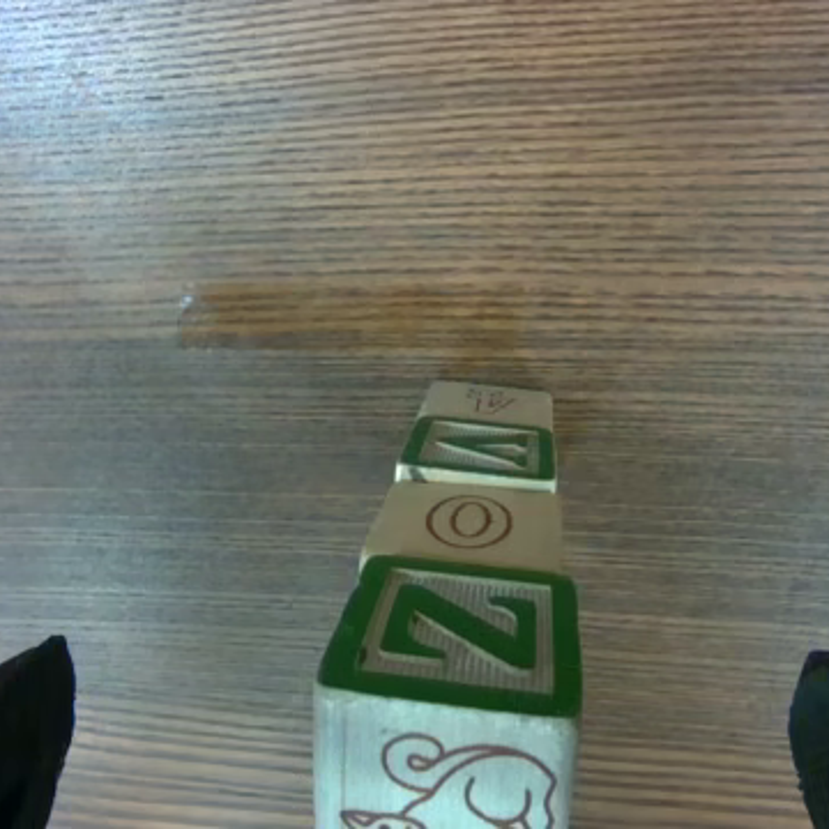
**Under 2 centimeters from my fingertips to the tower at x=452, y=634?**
Yes.

